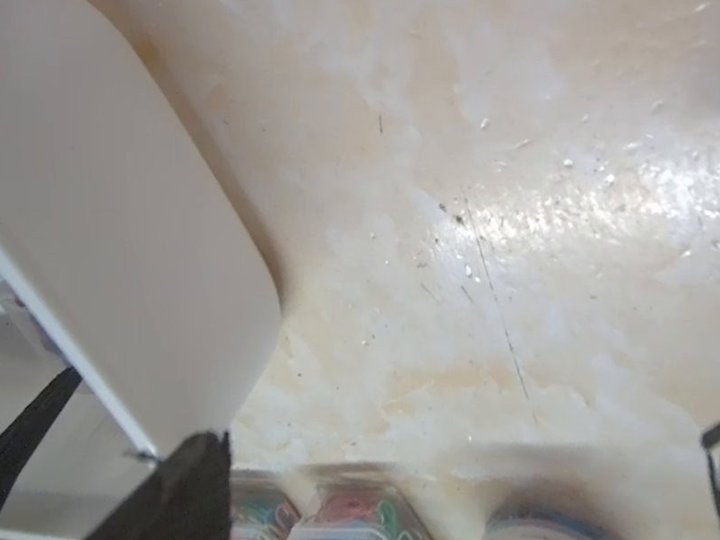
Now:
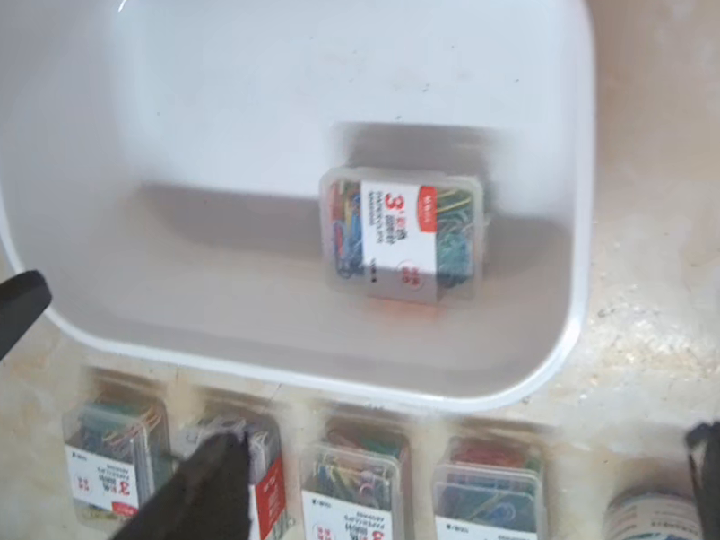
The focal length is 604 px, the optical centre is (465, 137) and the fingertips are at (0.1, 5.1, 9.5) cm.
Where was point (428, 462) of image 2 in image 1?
[298, 519]
